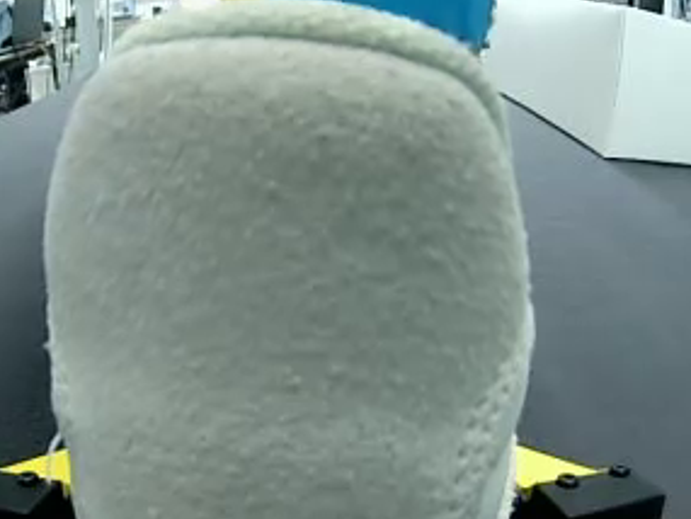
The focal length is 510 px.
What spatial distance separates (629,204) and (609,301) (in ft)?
0.481

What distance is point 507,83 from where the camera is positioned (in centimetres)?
62.2

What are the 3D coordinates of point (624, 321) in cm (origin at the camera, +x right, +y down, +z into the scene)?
(12.8, 2.8, 20.7)

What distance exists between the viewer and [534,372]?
17.9 cm

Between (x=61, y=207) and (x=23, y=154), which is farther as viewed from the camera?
(x=23, y=154)

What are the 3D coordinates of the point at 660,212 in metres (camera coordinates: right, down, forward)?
(0.232, -0.034, 0.321)

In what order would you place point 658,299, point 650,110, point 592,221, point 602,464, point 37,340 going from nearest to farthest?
1. point 602,464
2. point 37,340
3. point 658,299
4. point 592,221
5. point 650,110

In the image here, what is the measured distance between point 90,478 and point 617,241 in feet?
0.978

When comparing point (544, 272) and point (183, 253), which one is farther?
point (544, 272)

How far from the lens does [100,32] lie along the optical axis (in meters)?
1.802

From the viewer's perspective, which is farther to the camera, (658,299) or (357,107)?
(658,299)

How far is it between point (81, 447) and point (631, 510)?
8.5 centimetres

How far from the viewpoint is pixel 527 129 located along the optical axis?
48.7 cm

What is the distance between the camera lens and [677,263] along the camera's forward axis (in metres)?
0.256

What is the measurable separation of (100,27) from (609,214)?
83.54 inches

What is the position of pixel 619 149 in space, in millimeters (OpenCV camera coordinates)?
(257, -101, 418)

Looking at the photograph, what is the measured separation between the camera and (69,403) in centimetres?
5.7

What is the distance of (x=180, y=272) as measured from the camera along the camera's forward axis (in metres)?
0.052

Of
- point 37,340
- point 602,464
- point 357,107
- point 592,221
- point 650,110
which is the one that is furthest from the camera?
point 650,110

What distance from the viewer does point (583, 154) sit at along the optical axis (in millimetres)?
430

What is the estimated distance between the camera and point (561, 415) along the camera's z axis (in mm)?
159

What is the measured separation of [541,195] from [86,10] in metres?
2.030

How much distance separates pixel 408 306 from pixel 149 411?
3.2cm
